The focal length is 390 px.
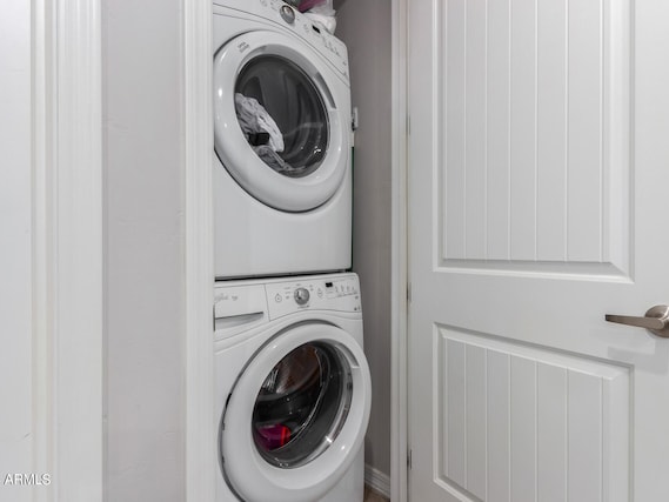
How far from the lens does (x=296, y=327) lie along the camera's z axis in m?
1.07

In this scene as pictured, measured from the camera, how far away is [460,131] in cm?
113

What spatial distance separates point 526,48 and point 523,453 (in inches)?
40.1

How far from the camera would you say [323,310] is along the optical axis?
1.14 meters

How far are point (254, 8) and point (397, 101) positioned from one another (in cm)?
54

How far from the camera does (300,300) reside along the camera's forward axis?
108 centimetres

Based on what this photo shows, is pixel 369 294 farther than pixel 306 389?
Yes

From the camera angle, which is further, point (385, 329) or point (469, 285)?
point (385, 329)

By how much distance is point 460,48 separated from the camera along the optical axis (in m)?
1.12

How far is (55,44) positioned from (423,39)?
1010mm

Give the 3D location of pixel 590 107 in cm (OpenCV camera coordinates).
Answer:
(56, -32, 84)

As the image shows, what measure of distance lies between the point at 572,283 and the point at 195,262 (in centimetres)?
83

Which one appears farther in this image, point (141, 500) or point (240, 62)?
point (240, 62)

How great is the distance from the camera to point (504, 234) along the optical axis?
1.01 metres

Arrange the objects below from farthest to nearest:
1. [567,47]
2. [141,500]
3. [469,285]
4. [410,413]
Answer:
1. [410,413]
2. [469,285]
3. [567,47]
4. [141,500]

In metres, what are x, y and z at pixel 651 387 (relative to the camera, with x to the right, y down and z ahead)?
(0.63, 0.27, 0.76)

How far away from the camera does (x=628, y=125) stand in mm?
792

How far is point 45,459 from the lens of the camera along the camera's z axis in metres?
0.63

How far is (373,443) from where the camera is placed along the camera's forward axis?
155 cm

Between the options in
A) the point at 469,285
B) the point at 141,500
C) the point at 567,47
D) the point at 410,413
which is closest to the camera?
the point at 141,500

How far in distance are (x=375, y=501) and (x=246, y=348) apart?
3.08 feet

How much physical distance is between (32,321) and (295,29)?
39.8 inches

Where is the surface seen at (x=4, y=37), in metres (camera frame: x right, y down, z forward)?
(-0.51, -0.33, 0.62)
